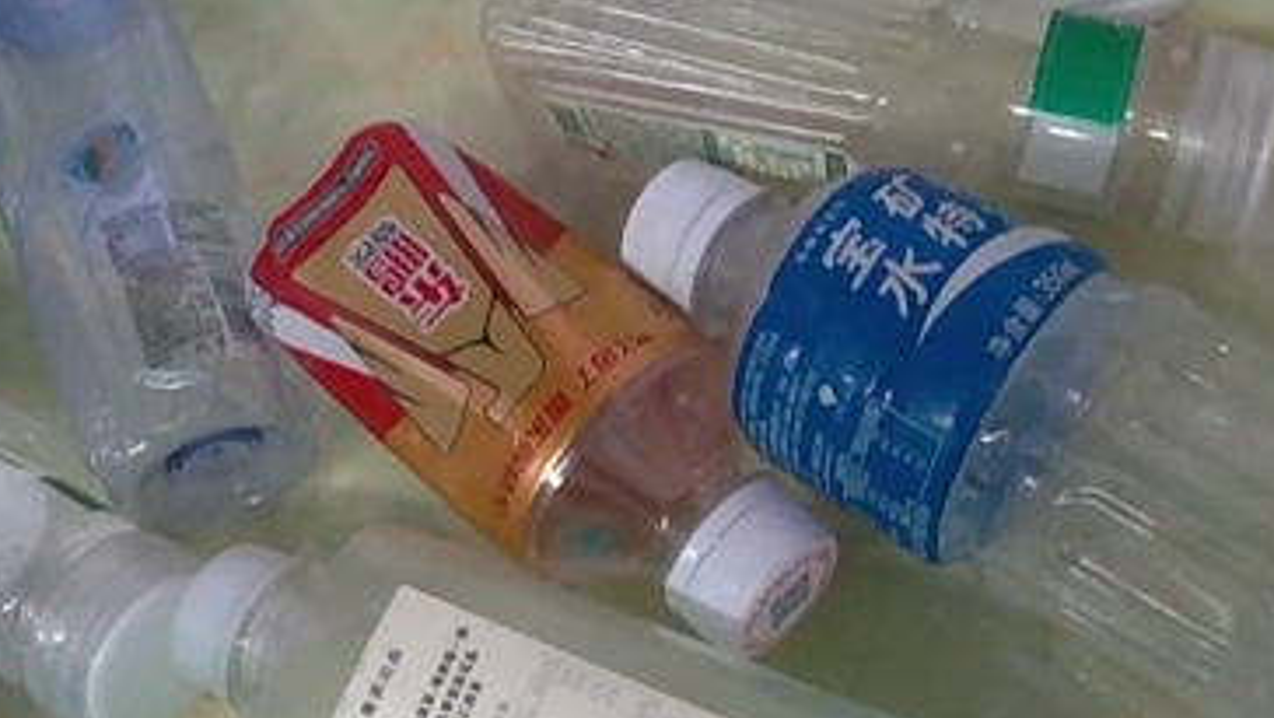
Prompt: Relative to the photo, should the blue label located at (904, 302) be pushed down or up so it arrives at the white cap located at (750, 569)?
A: up
B: down
Response: B: down

Prompt: Based on the photo, is the white cap located at (750, 569) narrow enough to grip with fingers that open to 0.64 in?
A: No
B: Yes
Response: A: No

Prompt: For the blue label to end up horizontally centred in the image, which way sideways does it need to move?
A: left
B: right
Response: A: left

